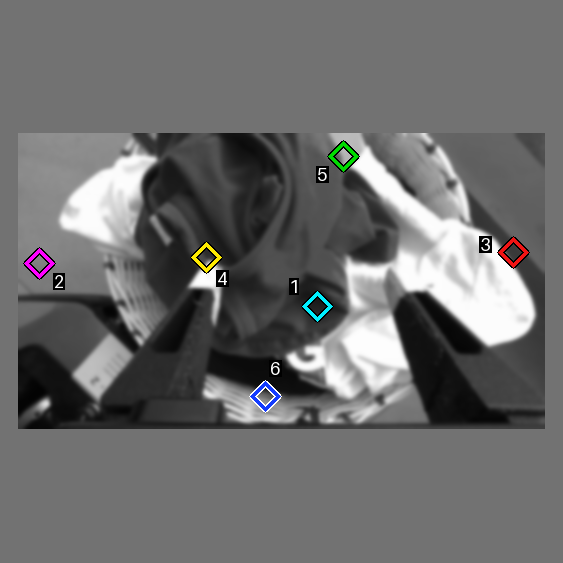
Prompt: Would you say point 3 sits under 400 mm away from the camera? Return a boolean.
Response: False

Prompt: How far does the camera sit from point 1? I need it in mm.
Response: 226 mm.

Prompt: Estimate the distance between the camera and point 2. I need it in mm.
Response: 625 mm.

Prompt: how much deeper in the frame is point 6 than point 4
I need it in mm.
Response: 135 mm.

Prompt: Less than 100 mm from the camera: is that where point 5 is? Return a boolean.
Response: False

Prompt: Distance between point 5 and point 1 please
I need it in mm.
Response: 136 mm.

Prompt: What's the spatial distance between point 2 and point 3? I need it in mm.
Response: 1033 mm.

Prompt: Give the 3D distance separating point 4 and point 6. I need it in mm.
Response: 203 mm.

